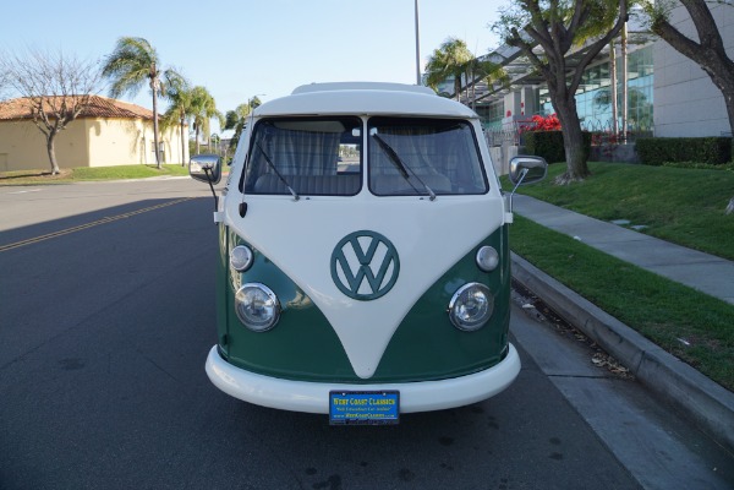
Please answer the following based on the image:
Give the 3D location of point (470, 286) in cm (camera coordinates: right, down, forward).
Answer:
(59, 23, 371)

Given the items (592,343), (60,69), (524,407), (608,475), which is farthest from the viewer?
(60,69)

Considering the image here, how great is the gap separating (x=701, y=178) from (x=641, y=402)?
1059cm

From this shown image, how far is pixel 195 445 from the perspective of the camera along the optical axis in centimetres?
396

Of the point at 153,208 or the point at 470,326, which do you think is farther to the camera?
the point at 153,208

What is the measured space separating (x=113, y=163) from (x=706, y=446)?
53550 mm

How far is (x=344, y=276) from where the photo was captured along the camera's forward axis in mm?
3596

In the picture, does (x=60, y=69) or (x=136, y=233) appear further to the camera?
(x=60, y=69)

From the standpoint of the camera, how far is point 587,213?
13438mm

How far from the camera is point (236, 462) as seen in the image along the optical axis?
375 centimetres

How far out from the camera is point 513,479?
11.7 feet

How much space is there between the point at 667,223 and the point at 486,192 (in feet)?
27.0

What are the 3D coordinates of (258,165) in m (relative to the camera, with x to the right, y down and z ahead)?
(-0.70, -0.51, 4.23)

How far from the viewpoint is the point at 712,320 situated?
5.74 m

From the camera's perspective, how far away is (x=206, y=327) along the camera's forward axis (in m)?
6.49

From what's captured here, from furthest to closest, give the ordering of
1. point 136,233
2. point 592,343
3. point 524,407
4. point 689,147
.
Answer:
point 689,147 → point 136,233 → point 592,343 → point 524,407

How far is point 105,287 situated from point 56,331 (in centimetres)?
195

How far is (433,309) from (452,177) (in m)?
1.00

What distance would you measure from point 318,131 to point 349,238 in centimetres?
93

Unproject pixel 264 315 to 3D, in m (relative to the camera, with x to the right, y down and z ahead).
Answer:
(-0.58, 0.40, 3.67)

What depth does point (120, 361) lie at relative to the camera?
18.1 feet

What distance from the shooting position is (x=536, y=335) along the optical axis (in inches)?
247
